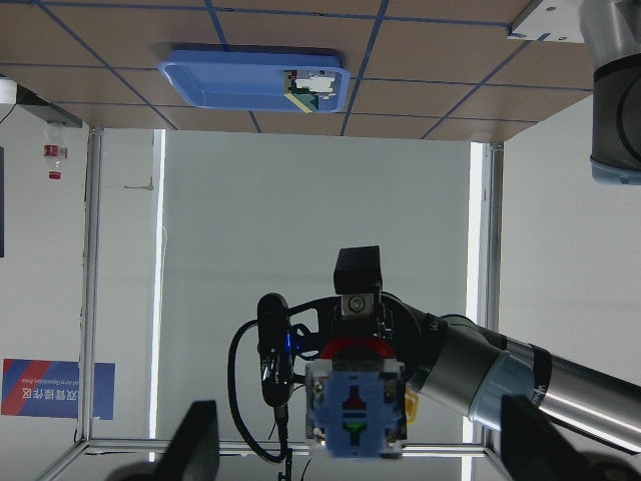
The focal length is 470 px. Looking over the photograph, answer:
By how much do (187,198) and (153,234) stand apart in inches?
10.28

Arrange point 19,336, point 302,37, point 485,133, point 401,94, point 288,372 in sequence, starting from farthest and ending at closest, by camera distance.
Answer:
point 19,336 > point 485,133 > point 401,94 > point 302,37 > point 288,372

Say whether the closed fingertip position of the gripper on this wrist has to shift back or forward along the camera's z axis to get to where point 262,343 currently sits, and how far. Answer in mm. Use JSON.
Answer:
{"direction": "forward", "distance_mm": 214}

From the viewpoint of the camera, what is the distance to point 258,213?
8.222ft

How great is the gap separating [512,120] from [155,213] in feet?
6.207

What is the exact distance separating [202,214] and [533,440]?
2.489 meters

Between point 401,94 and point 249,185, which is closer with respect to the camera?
point 401,94

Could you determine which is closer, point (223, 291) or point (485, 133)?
point (485, 133)

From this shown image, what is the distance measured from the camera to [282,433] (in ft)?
1.260

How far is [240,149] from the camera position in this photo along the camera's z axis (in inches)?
98.55

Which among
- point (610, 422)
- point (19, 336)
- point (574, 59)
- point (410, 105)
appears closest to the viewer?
point (610, 422)

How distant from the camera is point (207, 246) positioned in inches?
98.65

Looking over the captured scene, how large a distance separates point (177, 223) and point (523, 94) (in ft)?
6.413

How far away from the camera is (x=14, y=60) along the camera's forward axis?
0.852 meters

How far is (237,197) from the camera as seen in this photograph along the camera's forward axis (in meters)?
2.504

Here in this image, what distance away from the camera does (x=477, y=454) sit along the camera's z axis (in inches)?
53.03

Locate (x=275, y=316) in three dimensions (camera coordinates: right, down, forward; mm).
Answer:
(-38, 61, 377)

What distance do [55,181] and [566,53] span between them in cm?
243.9

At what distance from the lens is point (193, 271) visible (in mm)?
2505

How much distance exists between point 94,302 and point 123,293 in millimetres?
1228

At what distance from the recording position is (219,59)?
30.94 inches

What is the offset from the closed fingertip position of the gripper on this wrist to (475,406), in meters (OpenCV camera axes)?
(0.134, 0.101, 0.285)

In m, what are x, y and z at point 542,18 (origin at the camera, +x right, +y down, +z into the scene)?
(0.297, -0.300, 0.627)

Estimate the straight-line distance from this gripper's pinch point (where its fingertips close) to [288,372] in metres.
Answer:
0.219

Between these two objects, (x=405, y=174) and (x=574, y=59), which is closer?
(x=574, y=59)

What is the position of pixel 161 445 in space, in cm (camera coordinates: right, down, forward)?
(-45.9, 58.5, 132.8)

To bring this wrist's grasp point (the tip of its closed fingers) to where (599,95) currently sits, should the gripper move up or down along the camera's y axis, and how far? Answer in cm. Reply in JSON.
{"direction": "up", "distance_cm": 23.0}
